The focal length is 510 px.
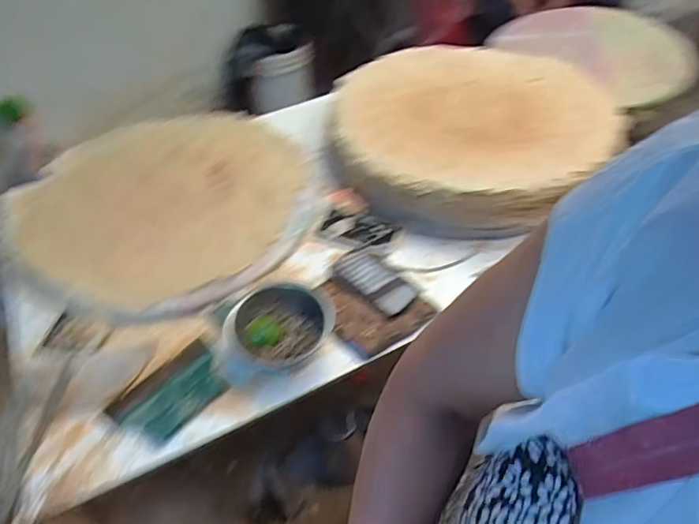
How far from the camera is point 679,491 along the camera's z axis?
0.639 feet

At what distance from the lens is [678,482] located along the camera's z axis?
195 mm

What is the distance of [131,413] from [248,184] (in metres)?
0.535

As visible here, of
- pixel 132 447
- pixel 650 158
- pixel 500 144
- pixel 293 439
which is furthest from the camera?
pixel 293 439

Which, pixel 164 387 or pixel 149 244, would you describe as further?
pixel 149 244

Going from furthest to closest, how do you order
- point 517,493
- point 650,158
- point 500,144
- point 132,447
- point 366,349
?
point 500,144, point 366,349, point 132,447, point 517,493, point 650,158

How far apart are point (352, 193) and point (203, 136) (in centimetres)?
41.7

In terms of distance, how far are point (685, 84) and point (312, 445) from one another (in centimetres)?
188.1

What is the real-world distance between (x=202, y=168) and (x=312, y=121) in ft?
0.949

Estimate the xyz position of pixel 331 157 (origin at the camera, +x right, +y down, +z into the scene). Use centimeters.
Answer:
(-3.9, -23.1, 112.9)

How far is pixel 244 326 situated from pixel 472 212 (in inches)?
18.36

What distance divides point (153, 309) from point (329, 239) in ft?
1.148

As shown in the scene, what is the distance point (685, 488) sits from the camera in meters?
0.193

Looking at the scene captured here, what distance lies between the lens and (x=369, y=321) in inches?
34.23

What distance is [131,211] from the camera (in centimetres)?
106.9

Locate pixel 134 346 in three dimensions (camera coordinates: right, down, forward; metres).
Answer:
(-0.359, 0.140, 0.855)

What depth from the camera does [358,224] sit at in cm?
103.2

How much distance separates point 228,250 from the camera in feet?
3.596

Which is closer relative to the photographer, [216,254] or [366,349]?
[366,349]

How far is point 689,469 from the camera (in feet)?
0.631

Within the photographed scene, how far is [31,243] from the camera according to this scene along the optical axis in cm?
105.7

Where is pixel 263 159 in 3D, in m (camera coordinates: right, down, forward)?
(-0.197, -0.237, 1.177)

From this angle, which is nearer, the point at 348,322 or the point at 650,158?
the point at 650,158
